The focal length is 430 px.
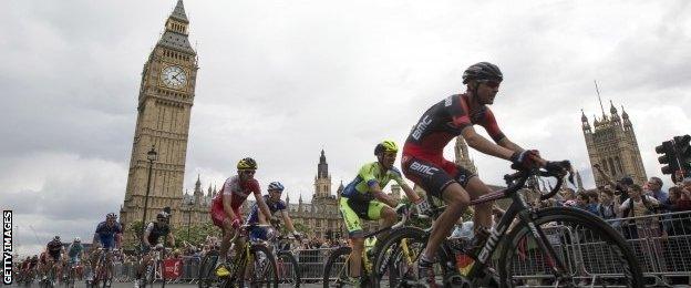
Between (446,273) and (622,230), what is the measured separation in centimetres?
603

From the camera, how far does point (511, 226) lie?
3.93 metres

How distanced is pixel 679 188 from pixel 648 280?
8.17 ft

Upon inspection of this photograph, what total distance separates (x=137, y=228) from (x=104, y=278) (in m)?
71.6

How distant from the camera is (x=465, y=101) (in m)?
4.49

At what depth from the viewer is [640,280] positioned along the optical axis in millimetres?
3076

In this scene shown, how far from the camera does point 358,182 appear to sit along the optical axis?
22.1ft

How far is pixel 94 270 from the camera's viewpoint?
12.0 m

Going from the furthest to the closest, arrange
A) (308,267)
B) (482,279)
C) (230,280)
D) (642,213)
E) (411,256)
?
(308,267)
(642,213)
(230,280)
(411,256)
(482,279)

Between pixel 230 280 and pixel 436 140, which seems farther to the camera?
pixel 230 280

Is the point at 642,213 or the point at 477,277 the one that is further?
the point at 642,213

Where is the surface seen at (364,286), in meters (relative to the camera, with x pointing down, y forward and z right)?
(1.92, 5.82, 0.26)

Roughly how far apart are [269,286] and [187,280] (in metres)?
12.5

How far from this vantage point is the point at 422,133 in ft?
15.6

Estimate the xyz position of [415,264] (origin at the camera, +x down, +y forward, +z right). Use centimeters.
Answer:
(137, 491, 80)

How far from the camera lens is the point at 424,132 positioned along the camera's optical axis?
4711 mm

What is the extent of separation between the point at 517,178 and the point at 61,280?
19.8 metres

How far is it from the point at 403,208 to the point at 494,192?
5.17 feet

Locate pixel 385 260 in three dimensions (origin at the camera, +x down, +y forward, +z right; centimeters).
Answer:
(138, 510, 48)

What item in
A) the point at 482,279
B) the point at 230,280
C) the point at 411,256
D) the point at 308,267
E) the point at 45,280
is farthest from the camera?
the point at 45,280

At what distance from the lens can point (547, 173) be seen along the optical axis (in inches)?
141

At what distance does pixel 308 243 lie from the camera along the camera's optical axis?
1728 centimetres

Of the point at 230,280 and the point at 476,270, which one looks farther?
the point at 230,280
